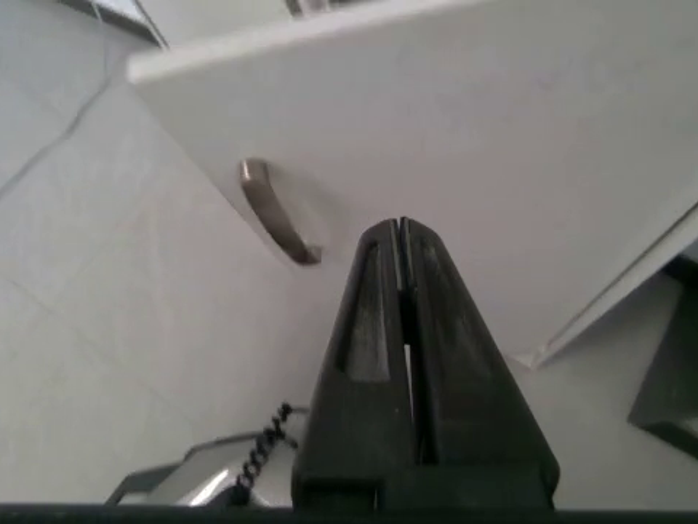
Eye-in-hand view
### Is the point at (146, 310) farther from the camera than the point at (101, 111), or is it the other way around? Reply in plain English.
It would be the point at (101, 111).

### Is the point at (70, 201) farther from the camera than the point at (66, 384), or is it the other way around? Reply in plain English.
It would be the point at (70, 201).

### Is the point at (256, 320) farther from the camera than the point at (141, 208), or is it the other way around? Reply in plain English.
It would be the point at (141, 208).

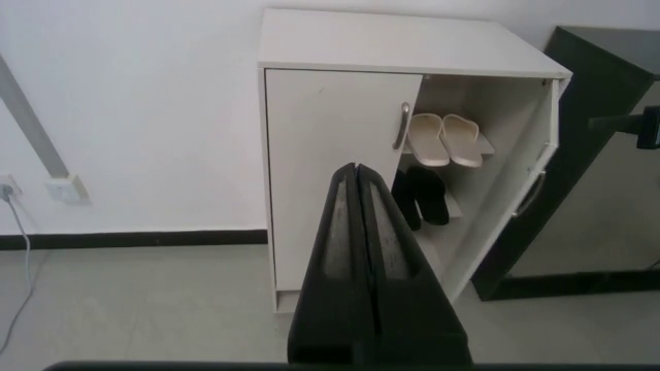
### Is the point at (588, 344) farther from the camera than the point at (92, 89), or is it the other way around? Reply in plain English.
It would be the point at (588, 344).

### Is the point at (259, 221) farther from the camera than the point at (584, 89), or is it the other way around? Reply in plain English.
It would be the point at (259, 221).

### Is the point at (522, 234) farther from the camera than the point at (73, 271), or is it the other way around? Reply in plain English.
It would be the point at (73, 271).

